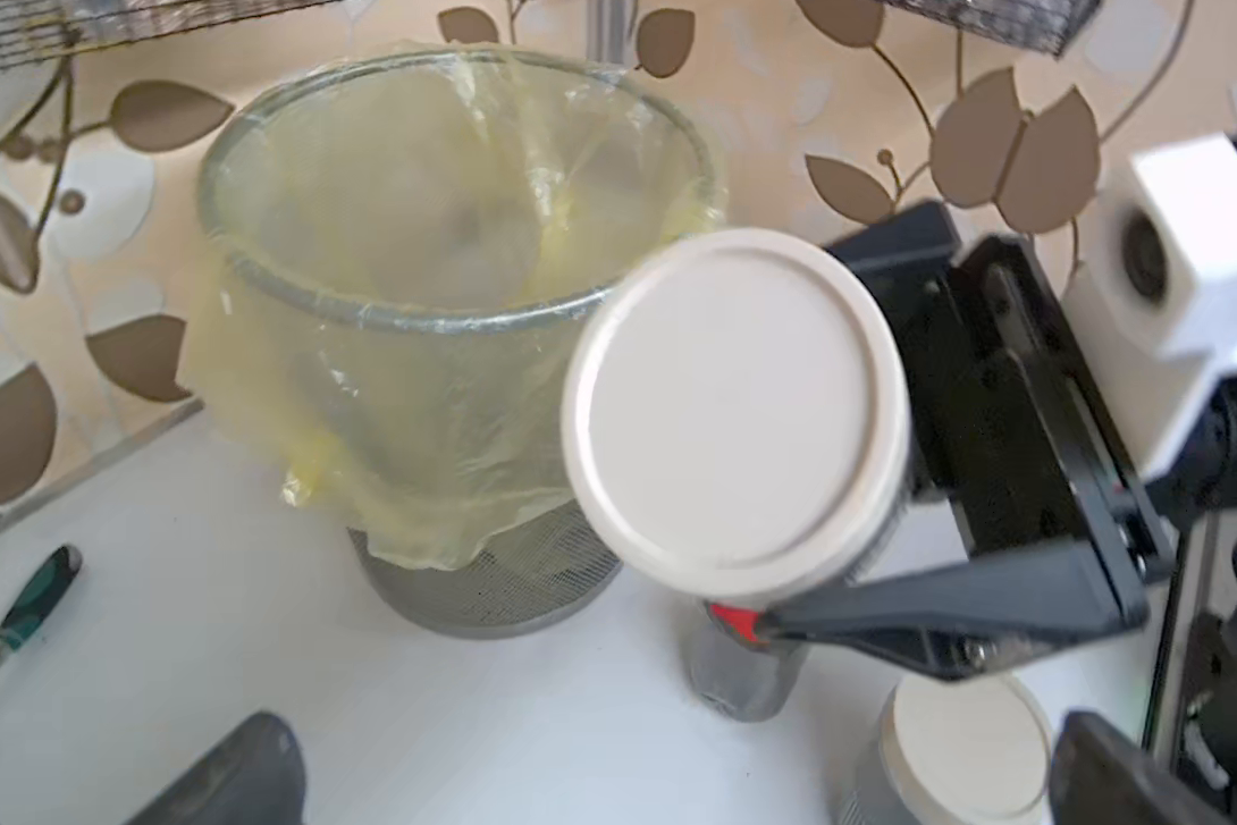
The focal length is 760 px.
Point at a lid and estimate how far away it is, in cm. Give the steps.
Location: (734, 382)
Edge pixels: (704, 235), (765, 602)
Apparent span = √((765 − 704)² + (602 − 235)²) = 372 px
Real span ≈ 8.0 cm
Distance from the camera = focal length × real span / apparent span = 760 × 8.0 / 372 = 16.3 cm
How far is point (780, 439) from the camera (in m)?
0.167
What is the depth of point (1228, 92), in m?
0.593
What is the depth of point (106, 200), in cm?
53.6
